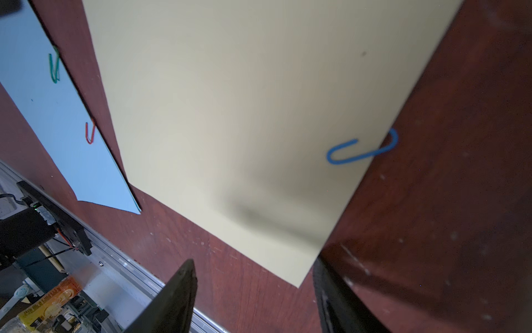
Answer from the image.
If the two objects switched spots, which would shift left in the camera's view, the blue clip at (374, 153) or the green clip at (54, 75)?
Answer:
the blue clip
Compared with the left side of the image, does the right side show more or less of the blue clip at (374, 153)?
Answer:
more
Scanning this photo from bottom to top, which of the blue clip at (374, 153) or the green clip at (54, 75) do you reach last?
Answer:
the green clip
Suppose the red clip at (89, 141) was the goal and the gripper had been traveling to the right as the camera sees it. Has it stopped short or overshot?
Answer:
overshot
